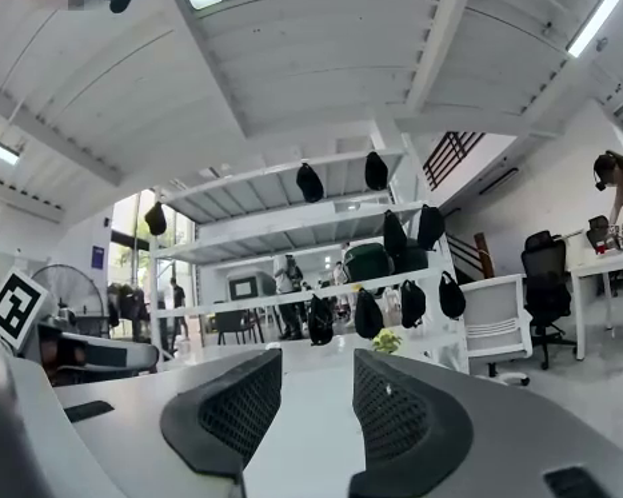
The distance from the point at (343, 131) to the tabletop near (310, 435) is 2.36 m.
The tabletop near (310, 435) is at a depth of 0.39 m.
Depth comparison of the point at (478, 162) and the point at (472, 290): the farther is the point at (478, 162).
The depth of the point at (492, 305) is 0.97 m.
